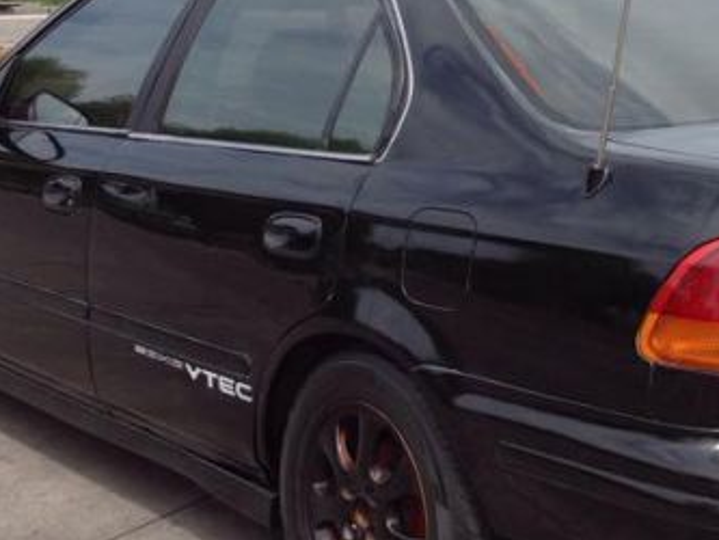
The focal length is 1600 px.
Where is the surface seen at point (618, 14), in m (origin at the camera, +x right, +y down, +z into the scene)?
(0.58, -0.58, 3.56)

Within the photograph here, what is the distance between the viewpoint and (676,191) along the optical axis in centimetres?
279

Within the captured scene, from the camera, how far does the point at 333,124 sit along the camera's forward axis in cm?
358

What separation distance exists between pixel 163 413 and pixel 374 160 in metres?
1.02

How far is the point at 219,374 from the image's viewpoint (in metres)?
3.77

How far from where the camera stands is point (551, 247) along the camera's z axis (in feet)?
9.55

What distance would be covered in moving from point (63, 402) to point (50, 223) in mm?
501

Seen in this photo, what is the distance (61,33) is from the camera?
187 inches

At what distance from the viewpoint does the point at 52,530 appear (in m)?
4.33

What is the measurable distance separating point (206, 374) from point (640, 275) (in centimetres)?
137

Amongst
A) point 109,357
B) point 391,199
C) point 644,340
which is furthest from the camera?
point 109,357

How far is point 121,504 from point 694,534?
2.21 meters

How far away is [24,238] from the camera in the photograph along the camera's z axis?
456cm

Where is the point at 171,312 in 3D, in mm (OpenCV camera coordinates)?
(-444, 98, 3919)

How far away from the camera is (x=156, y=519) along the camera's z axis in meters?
4.39

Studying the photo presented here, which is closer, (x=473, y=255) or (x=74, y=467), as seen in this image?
(x=473, y=255)

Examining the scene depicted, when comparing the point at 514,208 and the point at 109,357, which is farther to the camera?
the point at 109,357

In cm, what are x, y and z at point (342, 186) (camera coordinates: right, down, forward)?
(-4, -18, 343)

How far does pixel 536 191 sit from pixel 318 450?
2.79ft

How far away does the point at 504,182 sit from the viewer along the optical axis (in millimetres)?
3068

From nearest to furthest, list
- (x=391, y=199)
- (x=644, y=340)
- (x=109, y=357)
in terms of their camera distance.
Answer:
(x=644, y=340) < (x=391, y=199) < (x=109, y=357)

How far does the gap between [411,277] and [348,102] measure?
1.83 feet
